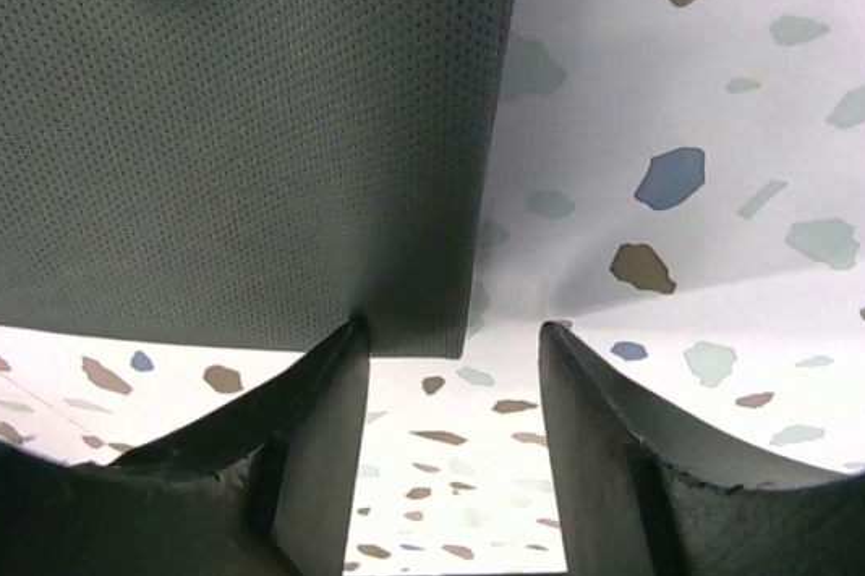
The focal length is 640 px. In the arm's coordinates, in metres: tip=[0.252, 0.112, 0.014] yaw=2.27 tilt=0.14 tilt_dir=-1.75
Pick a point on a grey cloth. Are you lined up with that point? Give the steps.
Grey cloth: pixel (213, 75)
Going straight down, the gripper lands at: (453, 329)
Offset right in the image ≈ -0.040 m
Offset up in the image ≈ 0.066 m
Image right, in the arm's axes = (cos(yaw), sin(yaw)) = (cos(2.27), sin(2.27)) = (-0.644, 0.765)
Image up, in the arm's axes = (-sin(yaw), cos(yaw)) = (-0.765, -0.644)
Move = offset right × image right + offset up × image up = -0.040 × (-0.644, 0.765) + 0.066 × (-0.765, -0.644) = (-0.025, -0.073) m
Goal = tip + move = (0.252, 0.112) + (-0.025, -0.073) = (0.227, 0.039) m
Distance to move = √((-0.025)² + (-0.073)²) = 0.077 m
Lined up (within 0.02 m)? 0.077 ≥ 0.02, so no
